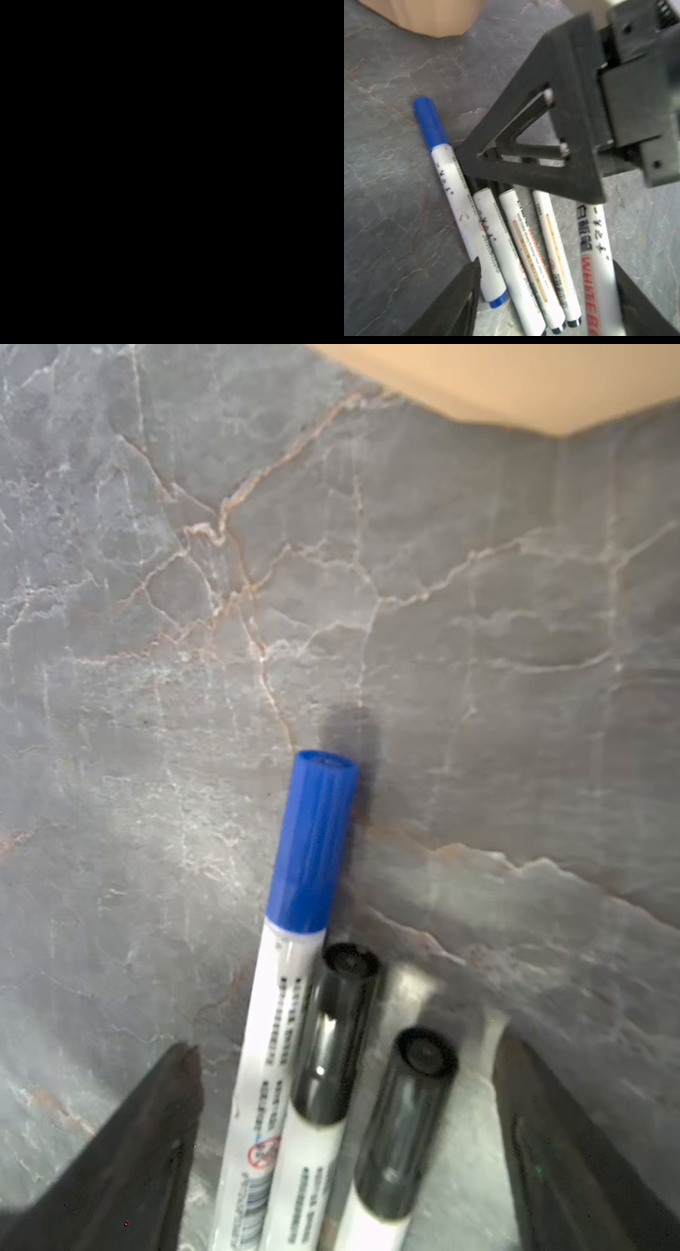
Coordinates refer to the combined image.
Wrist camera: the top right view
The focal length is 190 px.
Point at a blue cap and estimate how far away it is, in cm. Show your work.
Pixel: (431, 122)
Endpoints: (420, 97), (439, 145)
Apparent size = sqrt((439 - 420)**2 + (145 - 97)**2) = 52 px
True size ~ 3.5 cm
Distance from the camera = focal length * true size / apparent size = 190 * 3.5 / 52 = 12.8 cm
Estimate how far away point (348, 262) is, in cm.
9.5
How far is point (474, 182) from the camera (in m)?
0.13
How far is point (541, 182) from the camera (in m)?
0.09
